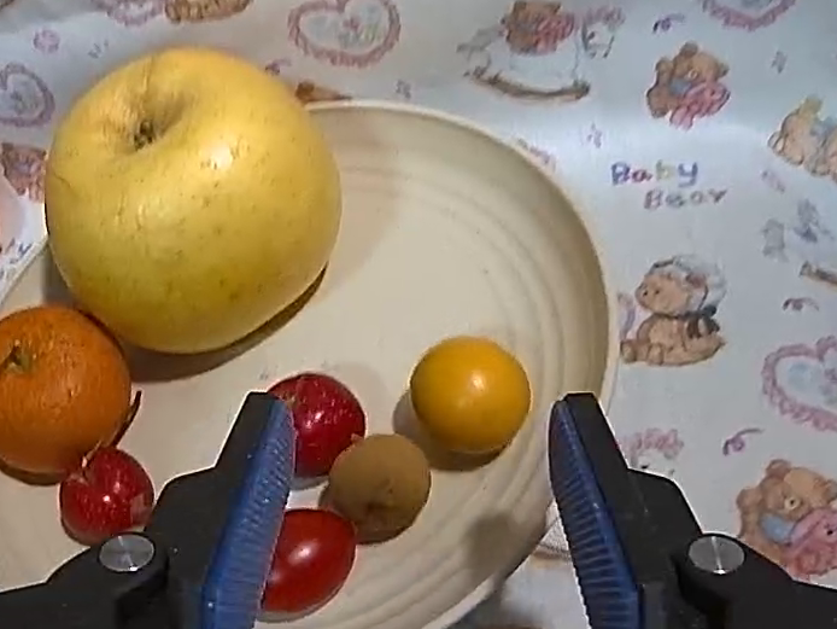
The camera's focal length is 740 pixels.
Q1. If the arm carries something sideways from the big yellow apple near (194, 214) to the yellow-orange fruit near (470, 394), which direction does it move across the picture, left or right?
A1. Right

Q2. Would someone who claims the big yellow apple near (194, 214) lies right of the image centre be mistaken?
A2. Yes

